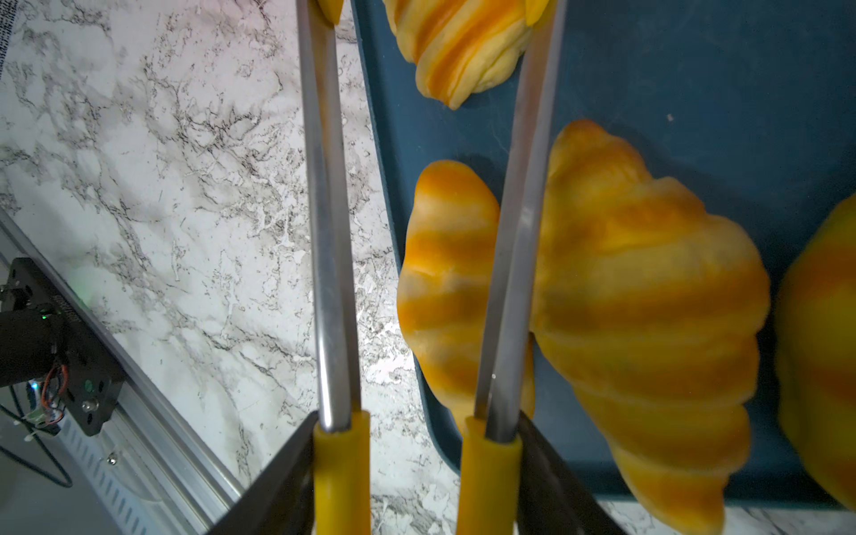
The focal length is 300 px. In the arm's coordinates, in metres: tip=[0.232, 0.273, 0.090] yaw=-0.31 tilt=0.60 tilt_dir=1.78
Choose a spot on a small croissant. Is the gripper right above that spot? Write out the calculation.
Small croissant: pixel (444, 278)
Going straight down, the gripper lands at: (447, 387)
Gap right in the picture ≈ -0.001 m
Gap up in the picture ≈ 0.045 m
Picture right, in the arm's axes = (cos(yaw), sin(yaw)) = (cos(-0.31), sin(-0.31)) = (0.952, -0.305)
Picture up, in the arm's axes = (-sin(yaw), cos(yaw)) = (0.305, 0.952)
Move = gap right · picture right + gap up · picture up = -0.001 · (0.952, -0.305) + 0.045 · (0.305, 0.952) = (0.013, 0.043) m
Goal = tip + move = (0.232, 0.273) + (0.013, 0.043) = (0.245, 0.316) m
Length of the move = √(0.013² + 0.043²) = 0.045 m
Lined up (within 0.02 m)? 0.045 ≥ 0.02, so no
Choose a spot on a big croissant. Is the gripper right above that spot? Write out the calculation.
Big croissant: pixel (648, 324)
Going straight down, the gripper lands at: (447, 387)
Gap right in the picture ≈ 0.068 m
Gap up in the picture ≈ 0.032 m
Picture right, in the arm's axes = (cos(yaw), sin(yaw)) = (cos(-0.31), sin(-0.31)) = (0.952, -0.305)
Picture up, in the arm's axes = (-sin(yaw), cos(yaw)) = (0.305, 0.952)
Move = gap right · picture right + gap up · picture up = 0.068 · (0.952, -0.305) + 0.032 · (0.305, 0.952) = (0.074, 0.010) m
Goal = tip + move = (0.232, 0.273) + (0.074, 0.010) = (0.306, 0.283) m
Length of the move = √(0.074² + 0.010²) = 0.075 m
Lined up (within 0.02 m)? 0.075 ≥ 0.02, so no
